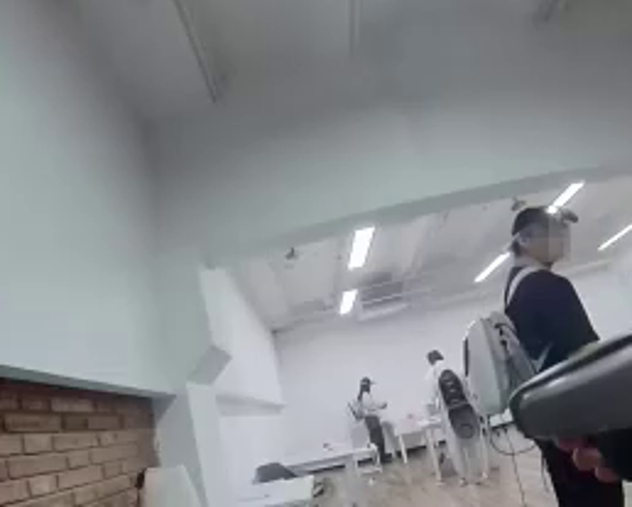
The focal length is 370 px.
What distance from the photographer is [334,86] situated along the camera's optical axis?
225.3cm

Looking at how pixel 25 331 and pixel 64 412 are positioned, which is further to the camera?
pixel 64 412

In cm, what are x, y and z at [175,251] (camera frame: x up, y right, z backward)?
(3.0, -68.7, -175.2)

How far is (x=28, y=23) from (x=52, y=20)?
0.230 metres

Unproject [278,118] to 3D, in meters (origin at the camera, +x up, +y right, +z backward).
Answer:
(0.778, -0.197, -2.141)

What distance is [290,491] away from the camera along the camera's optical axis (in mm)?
1855

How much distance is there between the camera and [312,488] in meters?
1.907

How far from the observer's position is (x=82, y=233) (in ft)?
3.432

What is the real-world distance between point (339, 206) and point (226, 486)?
1.512 meters

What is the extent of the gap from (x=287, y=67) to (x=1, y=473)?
8.116 feet

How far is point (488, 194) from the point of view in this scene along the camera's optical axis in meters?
2.097

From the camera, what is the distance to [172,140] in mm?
2081

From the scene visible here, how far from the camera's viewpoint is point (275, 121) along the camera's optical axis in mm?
2135

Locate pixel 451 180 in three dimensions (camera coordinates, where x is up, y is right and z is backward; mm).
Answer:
(396, 716, -2013)

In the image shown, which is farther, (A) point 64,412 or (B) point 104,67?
(B) point 104,67

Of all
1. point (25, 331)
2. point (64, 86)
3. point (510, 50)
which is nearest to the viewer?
point (25, 331)

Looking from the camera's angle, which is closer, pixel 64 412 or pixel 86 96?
pixel 64 412

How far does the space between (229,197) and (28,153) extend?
1125mm

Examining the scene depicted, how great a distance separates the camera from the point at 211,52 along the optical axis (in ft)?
6.594

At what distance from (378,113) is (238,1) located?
95.6 centimetres

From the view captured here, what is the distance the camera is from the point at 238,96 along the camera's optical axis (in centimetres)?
221.5

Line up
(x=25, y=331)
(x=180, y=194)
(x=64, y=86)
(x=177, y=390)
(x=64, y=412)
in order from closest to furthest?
(x=25, y=331) → (x=64, y=412) → (x=64, y=86) → (x=177, y=390) → (x=180, y=194)

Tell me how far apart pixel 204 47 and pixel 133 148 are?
0.666 metres
